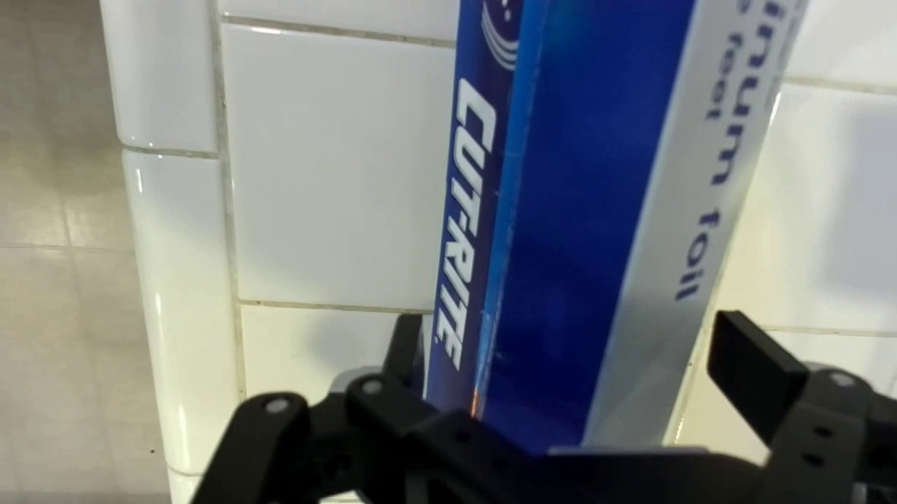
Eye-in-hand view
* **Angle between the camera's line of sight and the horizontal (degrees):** 68
